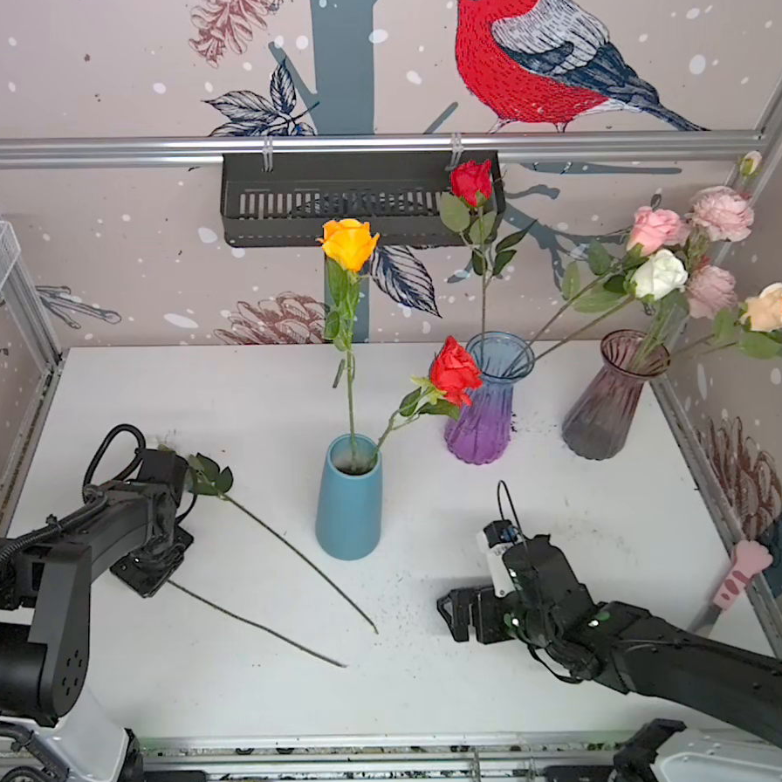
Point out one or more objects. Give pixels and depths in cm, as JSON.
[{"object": "orange rose flower", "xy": [346, 243], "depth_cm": 73.3}, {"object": "pink carnation flower stem", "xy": [710, 291], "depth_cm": 86.3}, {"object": "cream peach rose stem", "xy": [764, 324], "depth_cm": 69.0}, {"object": "teal ceramic vase", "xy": [349, 505], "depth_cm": 85.3}, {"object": "dark red rose flower", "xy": [468, 208], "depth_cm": 87.0}, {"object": "smoky pink glass vase", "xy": [599, 418], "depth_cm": 101.4}]
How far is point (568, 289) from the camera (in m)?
0.870
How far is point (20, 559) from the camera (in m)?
0.517
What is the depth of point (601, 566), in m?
0.953
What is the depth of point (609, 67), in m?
0.906
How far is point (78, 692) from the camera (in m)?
0.506
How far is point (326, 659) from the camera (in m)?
0.855
